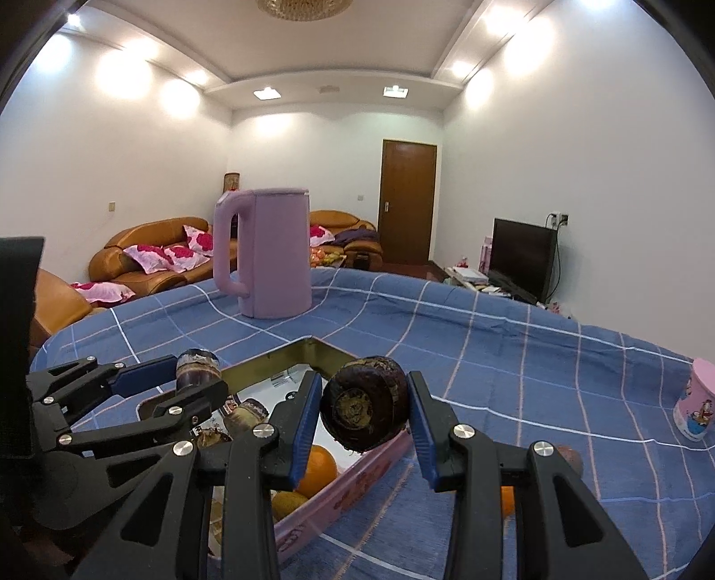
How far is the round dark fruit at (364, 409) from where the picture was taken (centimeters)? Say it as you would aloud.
ten centimetres
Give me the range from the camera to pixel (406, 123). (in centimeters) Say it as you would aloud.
three hundred eighty-six centimetres
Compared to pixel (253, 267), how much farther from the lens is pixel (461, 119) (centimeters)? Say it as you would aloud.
two hundred fifty-four centimetres
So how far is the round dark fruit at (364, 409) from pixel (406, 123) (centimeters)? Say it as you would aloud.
four hundred seventy-five centimetres
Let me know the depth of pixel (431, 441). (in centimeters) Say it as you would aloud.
seven centimetres
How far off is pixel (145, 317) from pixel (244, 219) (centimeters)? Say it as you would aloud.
twenty-three centimetres
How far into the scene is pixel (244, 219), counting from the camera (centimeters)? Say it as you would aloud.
thirty-nine centimetres
